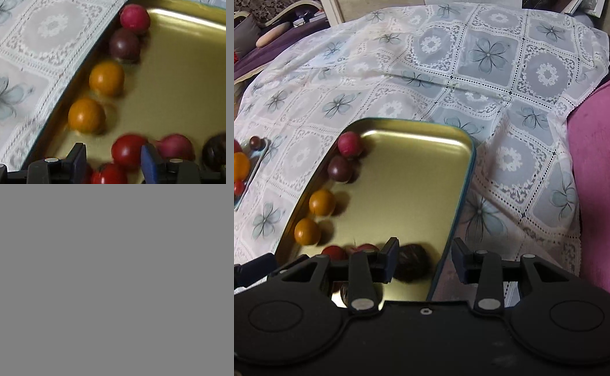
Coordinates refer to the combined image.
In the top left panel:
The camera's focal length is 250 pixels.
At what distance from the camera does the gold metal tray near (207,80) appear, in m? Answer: Its depth is about 0.273 m.
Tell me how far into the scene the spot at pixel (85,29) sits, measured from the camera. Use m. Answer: That's 0.325 m.
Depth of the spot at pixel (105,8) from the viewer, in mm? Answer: The spot at pixel (105,8) sits about 342 mm away.
